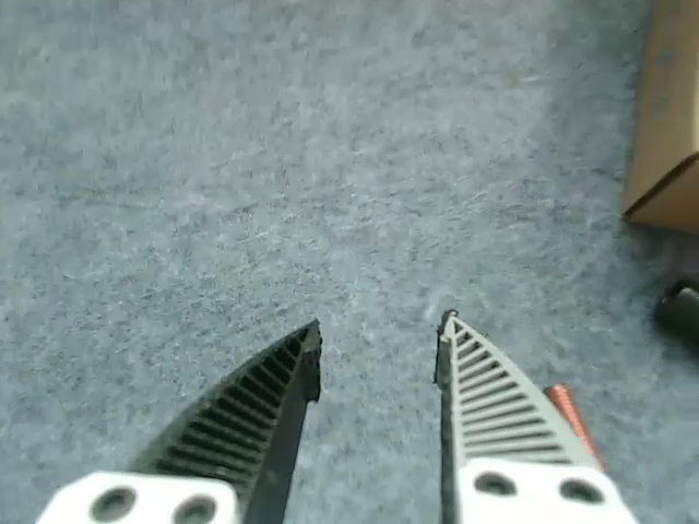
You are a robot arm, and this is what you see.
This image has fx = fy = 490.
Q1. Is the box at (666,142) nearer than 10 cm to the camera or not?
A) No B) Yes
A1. A

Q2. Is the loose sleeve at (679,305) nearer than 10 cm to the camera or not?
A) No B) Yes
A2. A

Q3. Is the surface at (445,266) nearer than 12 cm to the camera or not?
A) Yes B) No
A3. B

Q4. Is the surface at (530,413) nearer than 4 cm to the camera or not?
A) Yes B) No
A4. B

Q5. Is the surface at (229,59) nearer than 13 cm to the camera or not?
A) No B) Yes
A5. A

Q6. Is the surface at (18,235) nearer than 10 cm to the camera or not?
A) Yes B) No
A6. B

